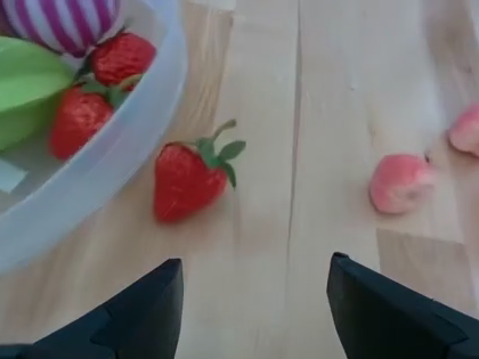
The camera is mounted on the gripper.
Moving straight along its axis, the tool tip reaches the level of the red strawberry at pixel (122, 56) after 0.09 m.
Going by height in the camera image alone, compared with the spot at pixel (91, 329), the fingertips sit higher.
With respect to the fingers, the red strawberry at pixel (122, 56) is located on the left.
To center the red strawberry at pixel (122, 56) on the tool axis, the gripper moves 0.06 m left and 0.06 m up.
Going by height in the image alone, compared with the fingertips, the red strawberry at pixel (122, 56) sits higher.
